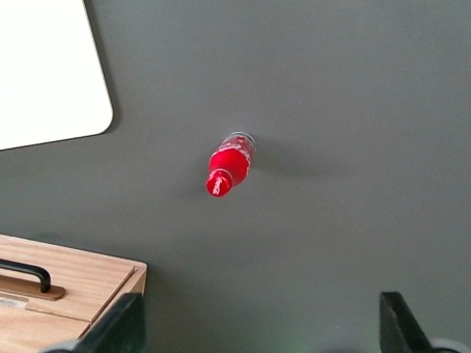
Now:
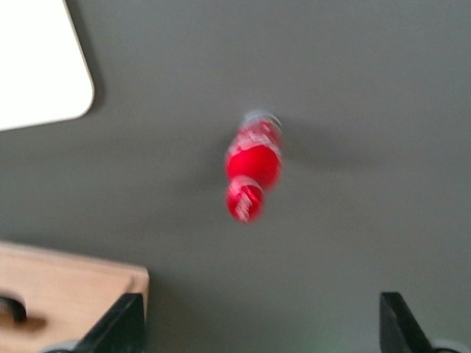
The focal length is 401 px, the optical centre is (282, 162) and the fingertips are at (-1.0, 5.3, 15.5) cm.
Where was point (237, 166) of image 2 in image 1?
[215, 163]
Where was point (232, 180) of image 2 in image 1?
[211, 173]
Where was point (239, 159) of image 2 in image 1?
[216, 158]
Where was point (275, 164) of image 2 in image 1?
[245, 165]
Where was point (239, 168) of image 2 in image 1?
[216, 164]
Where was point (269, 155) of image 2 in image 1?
[239, 157]
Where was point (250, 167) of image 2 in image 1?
[224, 164]
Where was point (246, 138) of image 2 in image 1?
[224, 146]
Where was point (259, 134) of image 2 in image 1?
[234, 143]
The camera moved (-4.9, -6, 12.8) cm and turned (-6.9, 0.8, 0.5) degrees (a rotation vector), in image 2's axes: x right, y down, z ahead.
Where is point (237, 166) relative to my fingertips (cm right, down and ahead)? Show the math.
Same point in image 1: (215, 163)
Lens distortion: small
Corrected for the turn = (215, 163) rotated by (6.9, -0.8, -0.5) degrees = (209, 115)
Disparity in y = 115 - 166 = -51 px
Pixels from centre = 115 - 162 = -47 px
Depth = (focal length × move down - pixels from centre × move ahead) / disparity = (401 × (-6) - (-47) × 12.8) / (-51) = (-2406 - (-601.6)) / (-51) = -1804.4 / (-51) = 35.4 cm
Right of the camera = (x - centre x) × depth / focal length = (237 - 282) × 35.4 / 401 = -4.0 cm
Down from the camera = (y - centre y) × depth / focal length = (166 - 162) × 35.4 / 401 = 0.4 cm
Offset = (right, down, depth) - fingertips = (-4.0, 0.4, 35.4) - (-1.0, 5.3, 15.5) = (-3.0, -4.9, 19.9) cm
Between the fingers? no
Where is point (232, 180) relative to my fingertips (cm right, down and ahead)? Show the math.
Same point in image 1: (211, 173)
Lens distortion: small
Corrected for the turn = (211, 173) rotated by (6.9, -0.8, -0.5) degrees = (205, 125)
Disparity in y = 125 - 180 = -55 px
Pixels from centre = 125 - 162 = -37 px
Depth = (focal length × move down - pixels from centre × move ahead) / disparity = (401 × (-6) - (-37) × 12.8) / (-55) = (-2406 - (-473.6)) / (-55) = -1932.4 / (-55) = 35.1 cm
Right of the camera = (x - centre x) × depth / focal length = (232 - 282) × 35.1 / 401 = -4.4 cm
Down from the camera = (y - centre y) × depth / focal length = (180 - 162) × 35.1 / 401 = 1.6 cm
Offset = (right, down, depth) - fingertips = (-4.4, 1.6, 35.1) - (-1.0, 5.3, 15.5) = (-3.4, -3.7, 19.6) cm
Between the fingers? no
